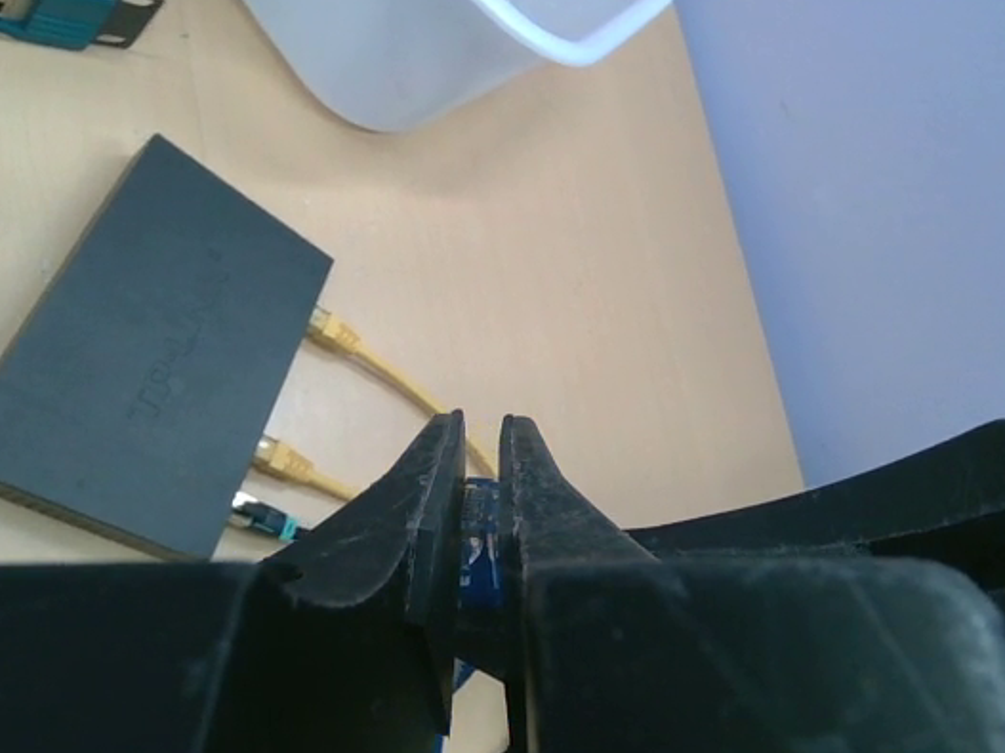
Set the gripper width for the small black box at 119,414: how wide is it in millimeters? 96
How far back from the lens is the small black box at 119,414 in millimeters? 280
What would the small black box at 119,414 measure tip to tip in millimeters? 156
